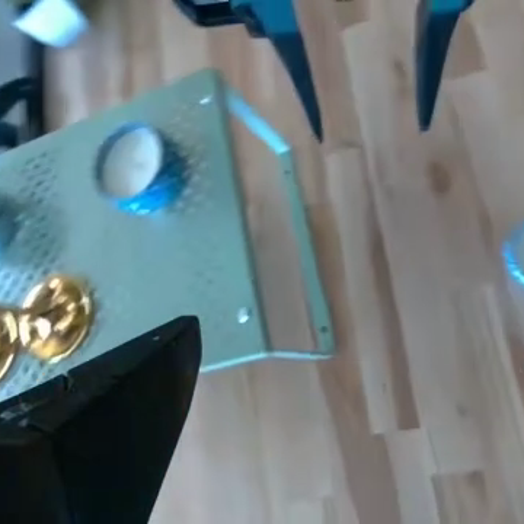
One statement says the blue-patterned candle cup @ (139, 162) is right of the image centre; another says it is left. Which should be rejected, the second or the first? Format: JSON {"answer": "the first"}
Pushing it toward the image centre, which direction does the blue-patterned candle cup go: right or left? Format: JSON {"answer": "right"}
